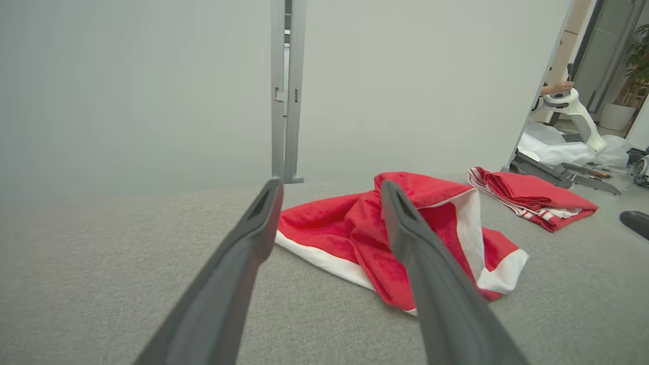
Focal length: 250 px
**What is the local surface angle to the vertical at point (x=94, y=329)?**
about 90°

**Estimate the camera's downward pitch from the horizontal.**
about 27°

